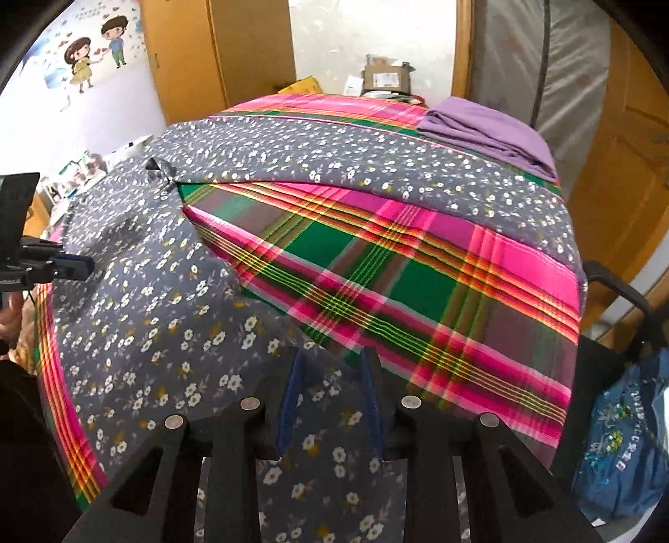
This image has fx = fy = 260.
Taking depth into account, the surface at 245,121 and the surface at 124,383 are 460 millimetres apart.
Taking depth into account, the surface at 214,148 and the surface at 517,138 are 453 millimetres apart.
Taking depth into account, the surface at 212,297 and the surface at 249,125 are 377 millimetres apart.
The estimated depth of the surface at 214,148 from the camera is 302 millimetres.
